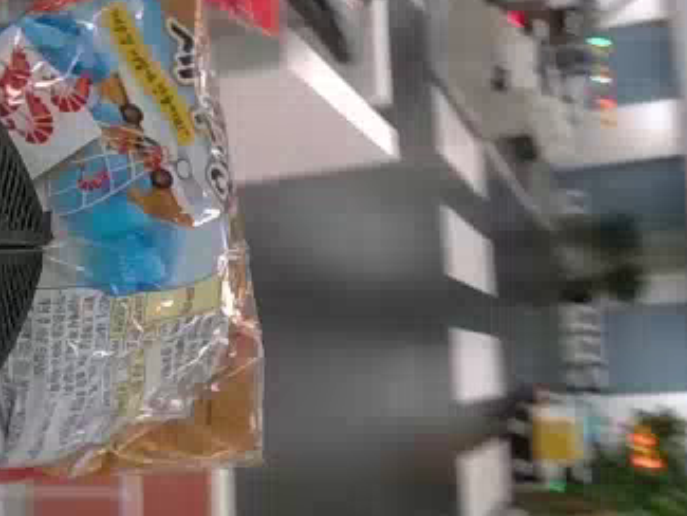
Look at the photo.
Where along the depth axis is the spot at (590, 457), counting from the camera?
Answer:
7.22 meters
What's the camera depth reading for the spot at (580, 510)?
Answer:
6.89 meters
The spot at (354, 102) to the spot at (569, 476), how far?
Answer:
5.73 meters
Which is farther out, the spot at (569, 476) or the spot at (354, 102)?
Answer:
the spot at (569, 476)
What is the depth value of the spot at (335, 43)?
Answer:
1.65 meters
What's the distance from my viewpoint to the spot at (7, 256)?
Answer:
0.16 meters
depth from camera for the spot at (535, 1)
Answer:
7.34 meters
